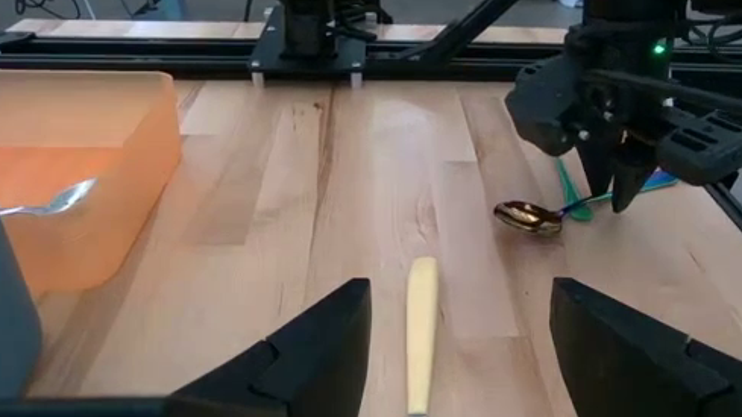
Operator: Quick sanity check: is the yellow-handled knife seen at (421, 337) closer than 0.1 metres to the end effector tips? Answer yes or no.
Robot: no
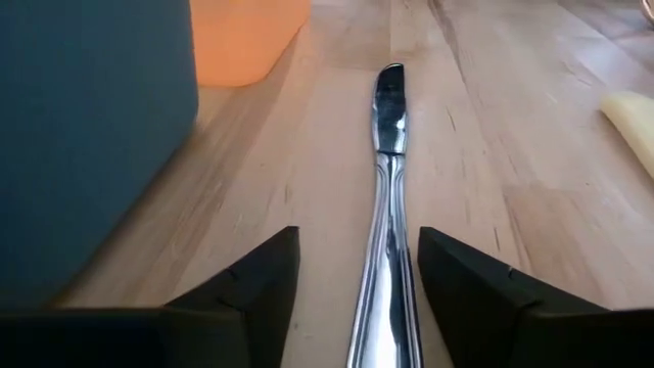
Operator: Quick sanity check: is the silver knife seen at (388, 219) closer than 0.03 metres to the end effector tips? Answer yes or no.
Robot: yes
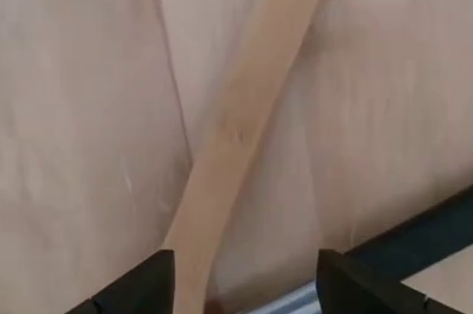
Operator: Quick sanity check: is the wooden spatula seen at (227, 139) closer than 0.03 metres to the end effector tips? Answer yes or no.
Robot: no
